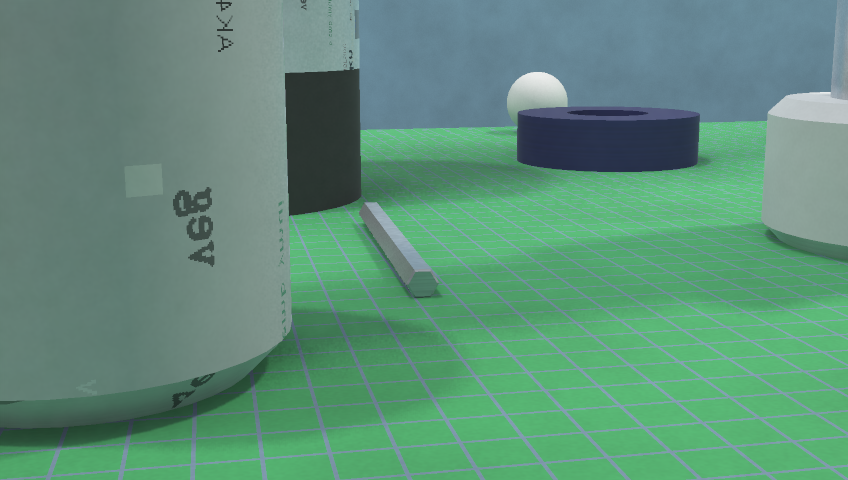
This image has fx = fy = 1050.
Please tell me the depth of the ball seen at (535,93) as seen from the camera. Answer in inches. 20.2 inches.
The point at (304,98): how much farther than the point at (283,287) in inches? 5.4 inches.
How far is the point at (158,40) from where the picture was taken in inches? 5.1 inches.
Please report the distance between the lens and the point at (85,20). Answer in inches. 4.9 inches.
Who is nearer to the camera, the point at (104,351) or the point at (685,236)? The point at (104,351).
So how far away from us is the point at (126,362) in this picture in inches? 5.3 inches.
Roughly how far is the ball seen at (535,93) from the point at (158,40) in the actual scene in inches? 15.7 inches.
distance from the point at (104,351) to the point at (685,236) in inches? 6.7 inches.
